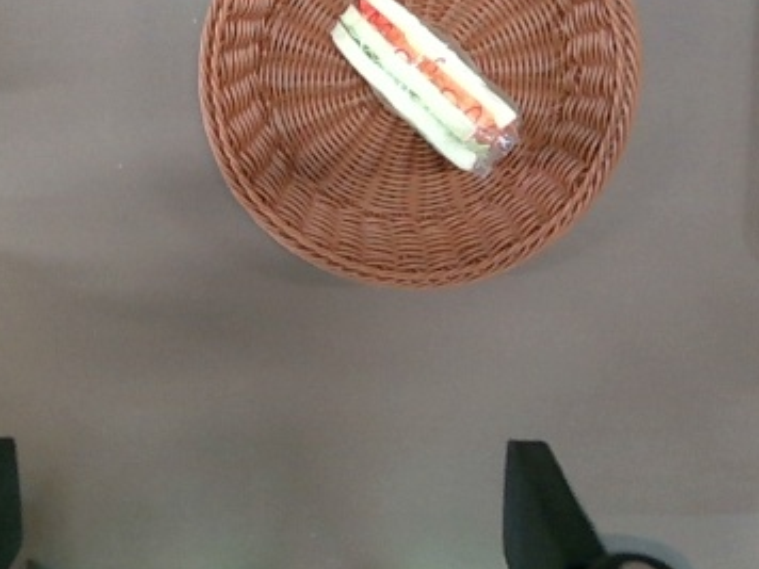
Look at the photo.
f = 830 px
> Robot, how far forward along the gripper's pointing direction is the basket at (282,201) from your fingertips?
About 43.1 cm along the axis.
